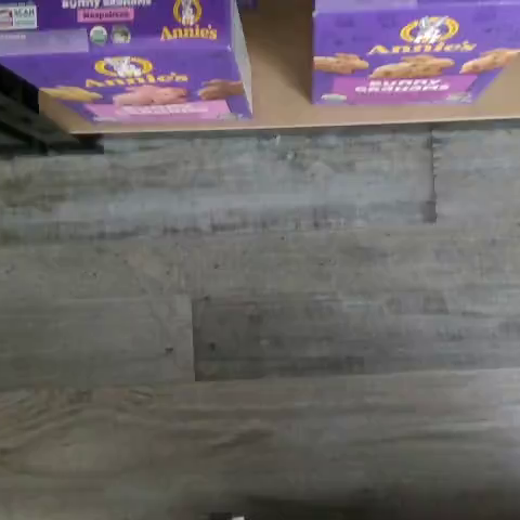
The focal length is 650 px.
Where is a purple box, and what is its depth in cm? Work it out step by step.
Pixel: (381, 51)
Edge pixels: (314, 52), (518, 52)
Size in pixels = 518 - 314 = 204 px
Real size ≈ 13.4 cm
Distance from the camera = focal length × real size / size in pixels = 650 × 13.4 / 204 = 42.7 cm
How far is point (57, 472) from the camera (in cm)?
63.8
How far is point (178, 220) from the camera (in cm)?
63.8
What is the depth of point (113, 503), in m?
0.636
